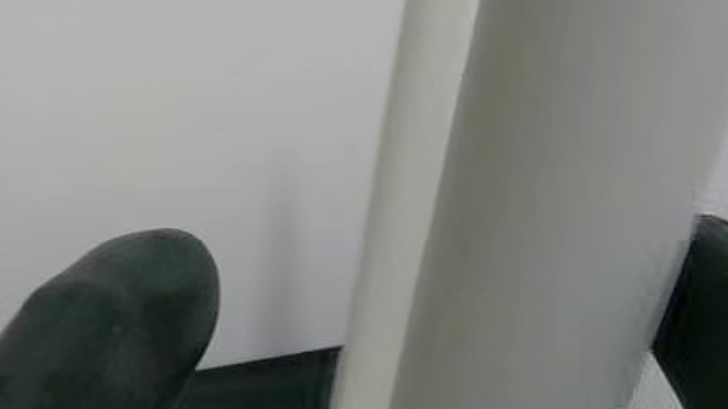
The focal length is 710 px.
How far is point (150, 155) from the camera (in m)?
0.471
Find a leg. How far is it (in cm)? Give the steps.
Location: (584, 232)
Endpoints: (446, 160), (686, 244)
Size in the image = √((686 - 446)² + (244 - 160)²) = 254 px
Real size ≈ 2.8 cm
Depth = focal length × real size / size in the image = 710 × 2.8 / 254 = 7.8 cm
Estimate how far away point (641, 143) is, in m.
0.070
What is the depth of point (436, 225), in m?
0.082
